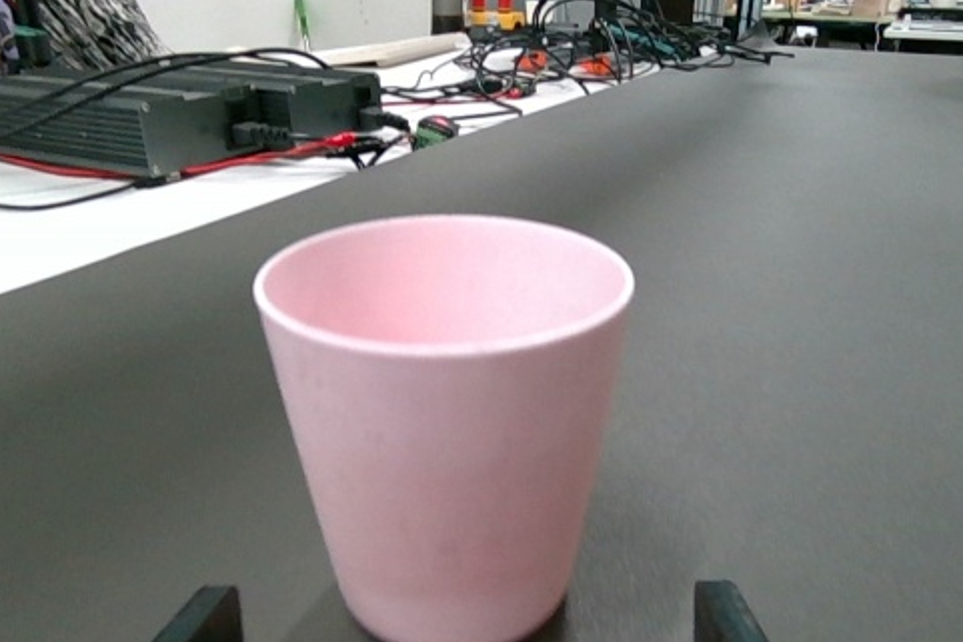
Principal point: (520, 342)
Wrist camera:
From the gripper camera's point of view, where exactly is the pink cup? Please answer with x, y, z in inches using the axes x right, y down, z forward.
Answer:
(-0.5, 0.7, 5.3)
